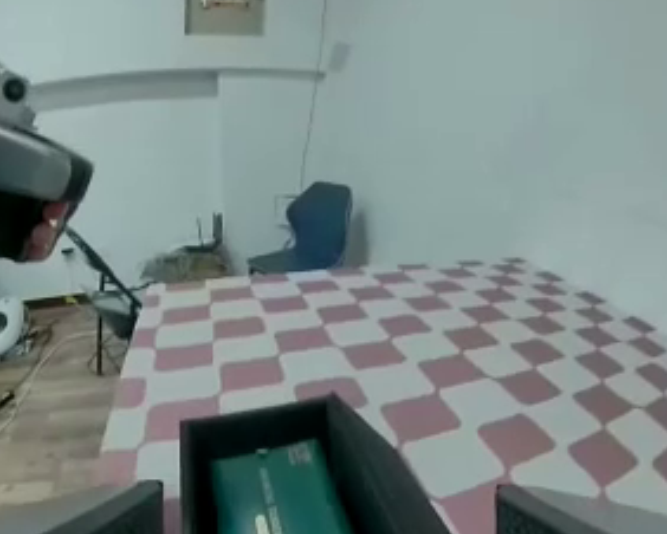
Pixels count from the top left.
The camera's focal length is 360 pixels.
Which object, the surface at (467, 308) or the surface at (199, 20), has more distance to the camera?
a. the surface at (199, 20)
b. the surface at (467, 308)
Answer:
a
Which object, the surface at (391, 435) or the surface at (292, 88), has more distance to the camera?
a. the surface at (391, 435)
b. the surface at (292, 88)
Answer:
b
Which object, the surface at (268, 185) or the surface at (360, 3), has more distance to the camera?
a. the surface at (360, 3)
b. the surface at (268, 185)
Answer:
b
What is the distance between the camera and the surface at (221, 98)?
a. 2.06 metres
b. 1.21 metres
Answer:
a
Judging from the image, how far is the surface at (360, 3) from the surface at (467, 308)?
a. 1.19 metres
b. 0.77 metres
c. 1.85 metres
d. 0.50 metres
Answer:
c
Between the surface at (391, 435) and the surface at (268, 185), what's the distance?
a. 21.21 metres
b. 9.93 metres
c. 2.18 metres
d. 4.65 metres
Answer:
c
